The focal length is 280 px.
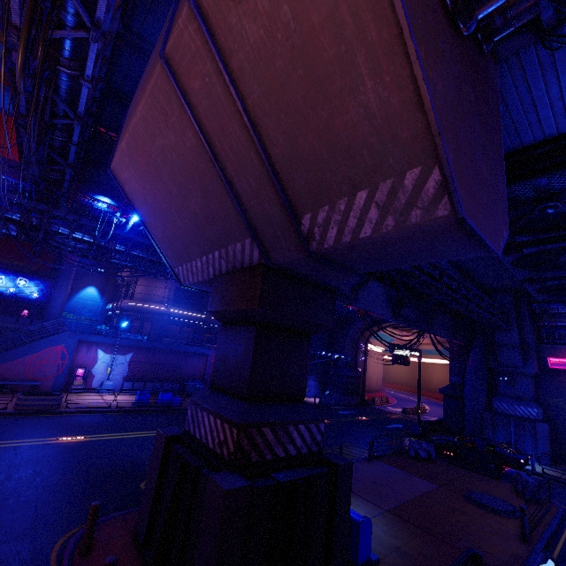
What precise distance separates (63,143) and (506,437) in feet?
117

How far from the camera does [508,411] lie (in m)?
23.0

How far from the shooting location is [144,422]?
60.2 feet

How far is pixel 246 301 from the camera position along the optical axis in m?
7.38

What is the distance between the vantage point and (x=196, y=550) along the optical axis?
546 cm

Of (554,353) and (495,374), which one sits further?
(495,374)

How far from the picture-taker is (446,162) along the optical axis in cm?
360

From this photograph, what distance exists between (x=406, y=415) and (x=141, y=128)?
38.9m

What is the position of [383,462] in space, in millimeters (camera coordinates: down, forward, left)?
(10254, 16125, -5719)

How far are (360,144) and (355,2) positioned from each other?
1572mm

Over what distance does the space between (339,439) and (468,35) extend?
21890 millimetres

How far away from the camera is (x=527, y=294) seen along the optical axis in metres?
23.3

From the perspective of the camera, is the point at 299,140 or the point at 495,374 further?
the point at 495,374

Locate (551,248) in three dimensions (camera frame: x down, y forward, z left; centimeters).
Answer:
(-170, 1409, -1337)

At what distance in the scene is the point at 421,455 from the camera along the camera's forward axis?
17.9 metres

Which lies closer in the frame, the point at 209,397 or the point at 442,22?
the point at 442,22

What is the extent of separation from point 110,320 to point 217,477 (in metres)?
43.1

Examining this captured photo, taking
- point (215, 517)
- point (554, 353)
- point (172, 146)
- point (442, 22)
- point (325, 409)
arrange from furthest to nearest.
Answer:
point (325, 409)
point (554, 353)
point (172, 146)
point (215, 517)
point (442, 22)

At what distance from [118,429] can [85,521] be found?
9036mm

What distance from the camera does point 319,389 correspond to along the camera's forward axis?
129 feet

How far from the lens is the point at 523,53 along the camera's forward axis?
655 centimetres

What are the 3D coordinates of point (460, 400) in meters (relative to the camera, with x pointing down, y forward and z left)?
(11.26, 27.20, -17.04)

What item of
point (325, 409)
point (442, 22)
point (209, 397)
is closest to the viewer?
point (442, 22)
